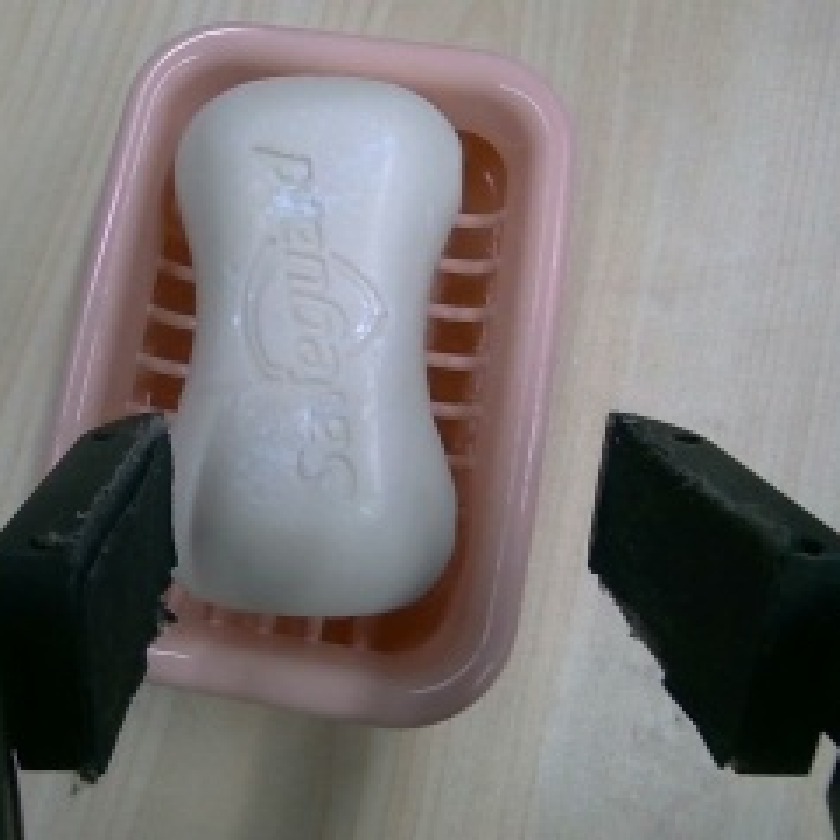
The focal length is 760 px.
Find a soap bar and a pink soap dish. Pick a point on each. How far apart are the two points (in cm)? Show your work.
Soap bar: at (320, 155), depth ≈ 12.1 cm
Pink soap dish: at (393, 670), depth ≈ 12.8 cm
Difference across the image ≈ 8.5 cm
Depth difference = 12.8 - 12.1 = 0.7 cm
Distance = √(difference across the image² + depth difference²) = √(8.5² + 0.7²) = 8.5 cm
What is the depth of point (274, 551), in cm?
11.5
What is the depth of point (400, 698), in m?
0.12
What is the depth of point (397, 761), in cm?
15.2
